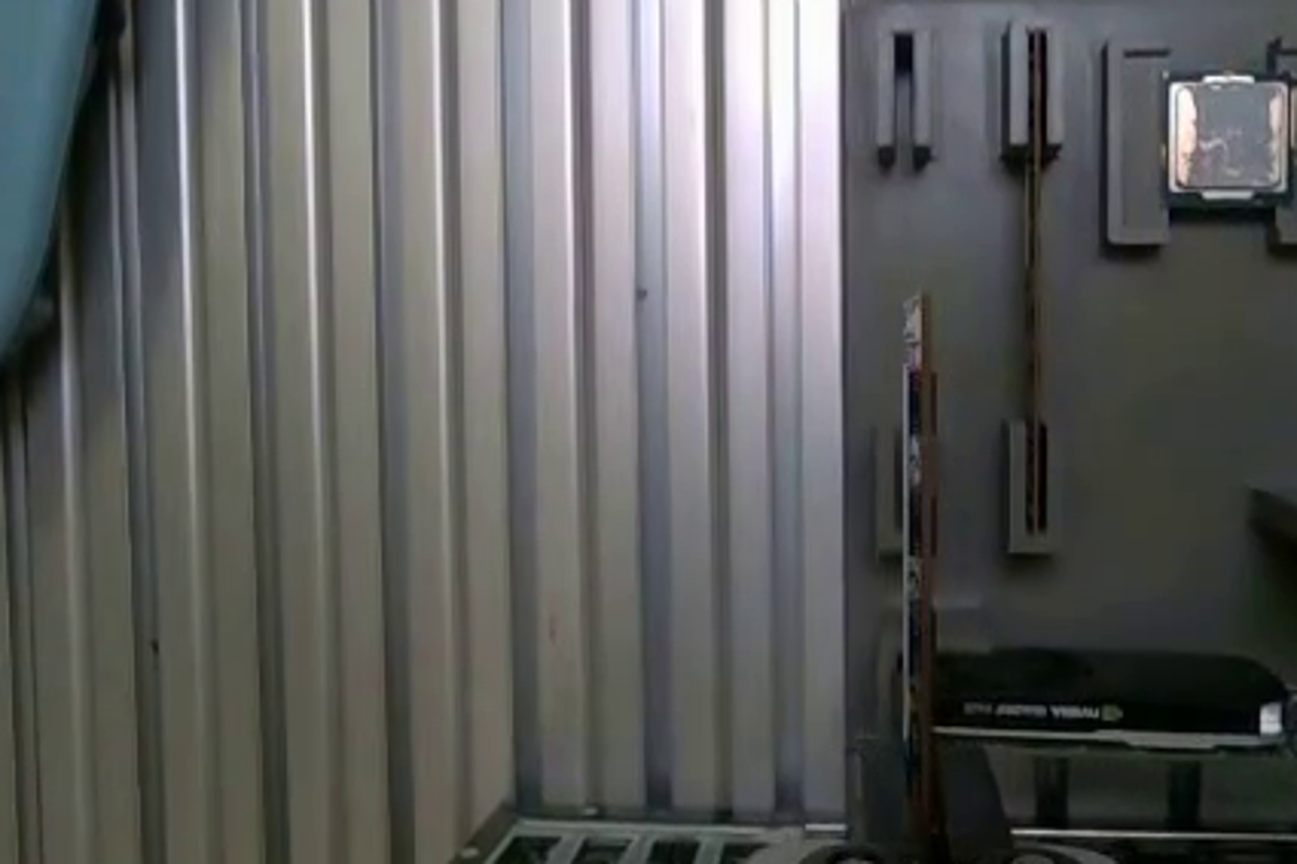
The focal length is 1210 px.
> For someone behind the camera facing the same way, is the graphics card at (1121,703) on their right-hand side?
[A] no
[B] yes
B
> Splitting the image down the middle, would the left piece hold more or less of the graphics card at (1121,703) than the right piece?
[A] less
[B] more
A
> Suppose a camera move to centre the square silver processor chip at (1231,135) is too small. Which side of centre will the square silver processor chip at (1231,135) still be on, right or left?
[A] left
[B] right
B
